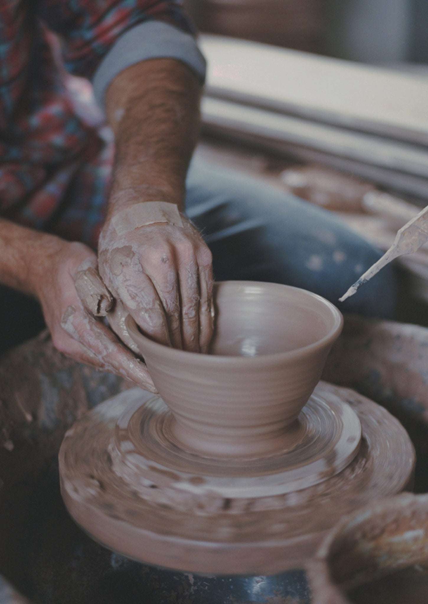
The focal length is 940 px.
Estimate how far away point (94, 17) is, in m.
1.074
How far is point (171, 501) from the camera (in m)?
0.721
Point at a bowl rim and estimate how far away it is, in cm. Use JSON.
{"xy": [239, 358], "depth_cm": 70.8}
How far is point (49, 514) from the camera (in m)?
0.871
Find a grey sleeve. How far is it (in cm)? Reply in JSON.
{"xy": [145, 49], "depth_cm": 105.6}
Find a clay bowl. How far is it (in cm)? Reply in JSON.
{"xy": [246, 369], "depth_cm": 70.9}
